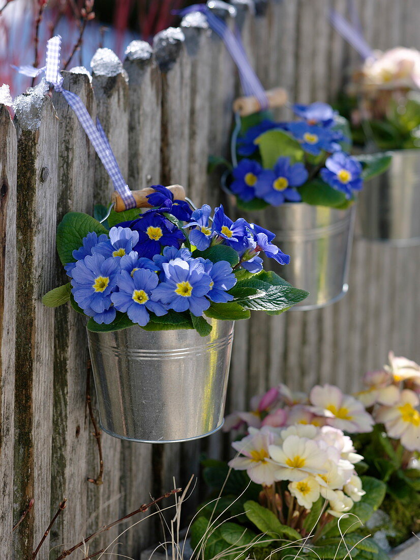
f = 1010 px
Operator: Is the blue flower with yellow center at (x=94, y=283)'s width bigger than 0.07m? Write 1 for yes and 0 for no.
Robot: 0
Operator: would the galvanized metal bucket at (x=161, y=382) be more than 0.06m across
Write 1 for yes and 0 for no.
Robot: 1
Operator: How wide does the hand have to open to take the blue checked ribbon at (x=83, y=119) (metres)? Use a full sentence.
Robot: The estimated width of the blue checked ribbon at (x=83, y=119) is 0.011m.
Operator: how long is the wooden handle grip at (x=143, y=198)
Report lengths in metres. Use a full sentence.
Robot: Lengthwise, the wooden handle grip at (x=143, y=198) comes in at around 0.069m.
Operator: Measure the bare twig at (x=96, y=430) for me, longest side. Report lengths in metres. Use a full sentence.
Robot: Measured end to end, the bare twig at (x=96, y=430) is approximately 0.126m.
